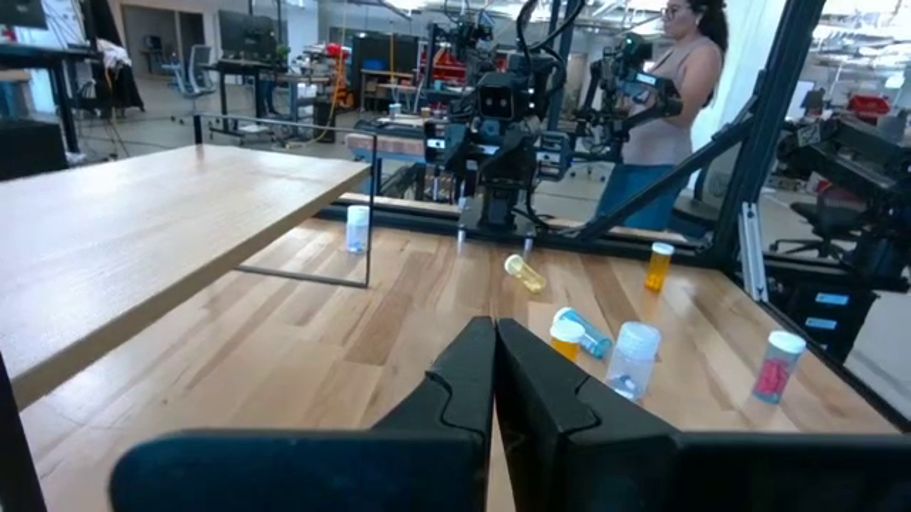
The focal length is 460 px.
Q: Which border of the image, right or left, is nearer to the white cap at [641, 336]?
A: right
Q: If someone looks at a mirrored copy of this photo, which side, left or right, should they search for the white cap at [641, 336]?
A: left
